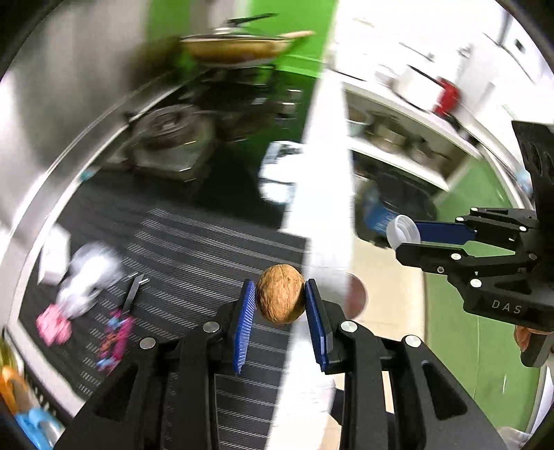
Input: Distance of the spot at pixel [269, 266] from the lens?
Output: 24 cm
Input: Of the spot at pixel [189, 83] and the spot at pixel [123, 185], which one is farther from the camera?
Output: the spot at pixel [189, 83]
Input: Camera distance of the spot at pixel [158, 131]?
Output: 29 cm
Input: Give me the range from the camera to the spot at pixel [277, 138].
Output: 37 cm
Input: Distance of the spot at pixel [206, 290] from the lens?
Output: 22 cm
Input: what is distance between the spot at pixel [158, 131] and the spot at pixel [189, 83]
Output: 38 cm
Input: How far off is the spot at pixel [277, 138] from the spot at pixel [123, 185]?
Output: 29 cm
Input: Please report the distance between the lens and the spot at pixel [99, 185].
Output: 27 cm
